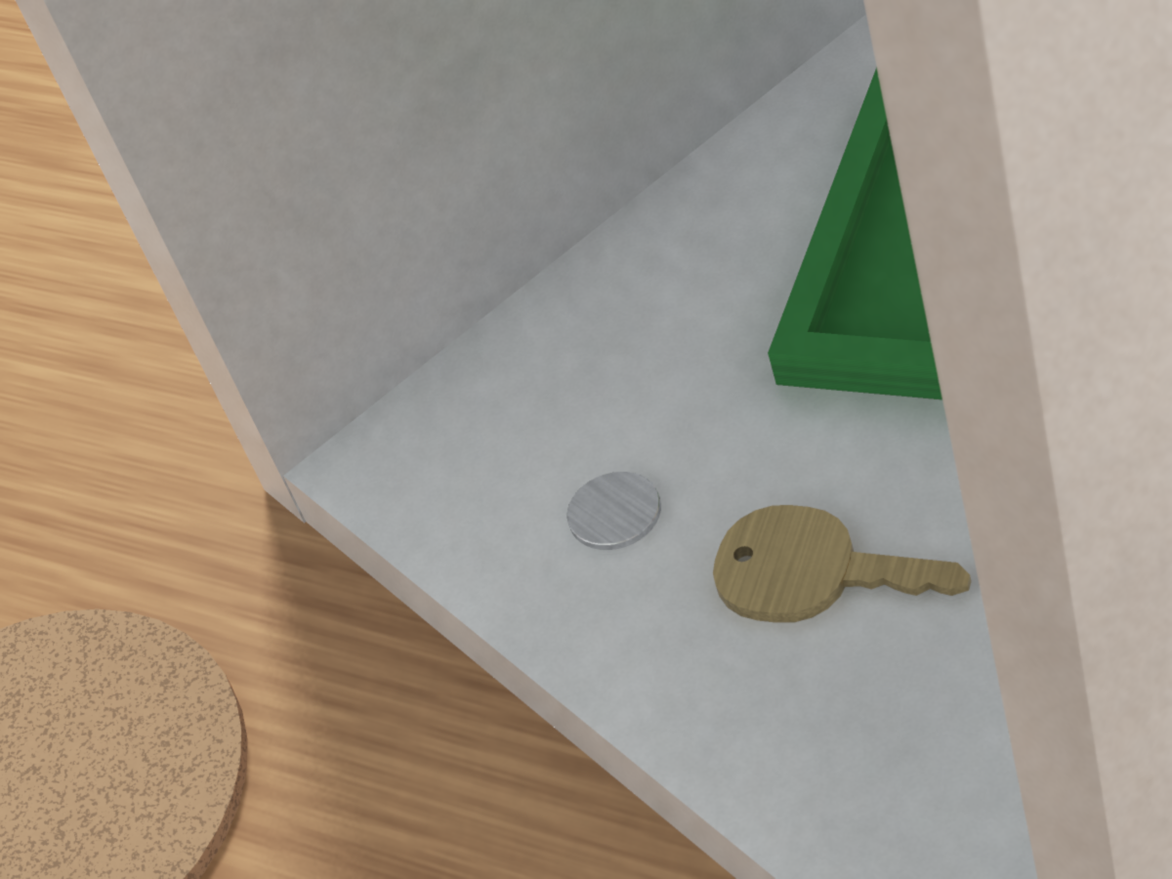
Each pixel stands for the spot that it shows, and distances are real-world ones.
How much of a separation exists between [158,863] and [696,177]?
0.658 ft

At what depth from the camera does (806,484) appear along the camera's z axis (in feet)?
1.686

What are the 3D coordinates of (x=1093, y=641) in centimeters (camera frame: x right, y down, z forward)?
(5.9, 2.4, 29.3)

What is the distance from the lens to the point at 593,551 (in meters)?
0.516

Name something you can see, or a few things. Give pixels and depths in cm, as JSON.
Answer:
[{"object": "key", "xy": [812, 565], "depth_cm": 49.5}]

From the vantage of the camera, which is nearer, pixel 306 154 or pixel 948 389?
pixel 948 389

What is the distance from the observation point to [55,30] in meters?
0.462

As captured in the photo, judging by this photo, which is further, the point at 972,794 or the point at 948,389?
the point at 972,794

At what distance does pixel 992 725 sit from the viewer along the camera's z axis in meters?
0.465

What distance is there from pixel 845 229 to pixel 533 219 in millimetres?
71

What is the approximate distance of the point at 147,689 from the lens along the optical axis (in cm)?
53.5

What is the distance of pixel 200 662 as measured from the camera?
21.14 inches

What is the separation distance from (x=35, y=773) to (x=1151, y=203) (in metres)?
0.335

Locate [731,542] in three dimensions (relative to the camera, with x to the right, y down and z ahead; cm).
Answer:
(2.9, 2.1, 50.4)

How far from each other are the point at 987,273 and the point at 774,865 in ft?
0.734

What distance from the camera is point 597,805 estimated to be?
493 millimetres

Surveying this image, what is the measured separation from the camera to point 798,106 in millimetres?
592

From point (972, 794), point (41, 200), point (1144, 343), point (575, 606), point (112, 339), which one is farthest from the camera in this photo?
point (41, 200)
